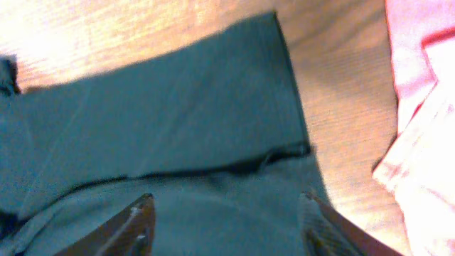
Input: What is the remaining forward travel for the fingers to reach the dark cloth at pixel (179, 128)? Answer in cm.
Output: 16.0 centimetres
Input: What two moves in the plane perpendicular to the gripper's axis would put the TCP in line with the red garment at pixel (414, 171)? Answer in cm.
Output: Right by 15.8 centimetres, then down by 4.2 centimetres
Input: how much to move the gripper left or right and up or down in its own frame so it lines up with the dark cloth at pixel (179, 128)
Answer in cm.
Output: Left by 5.2 centimetres, then down by 3.6 centimetres
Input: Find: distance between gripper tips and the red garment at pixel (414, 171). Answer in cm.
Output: 18.6 centimetres
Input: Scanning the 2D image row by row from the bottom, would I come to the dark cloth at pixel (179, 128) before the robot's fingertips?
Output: No
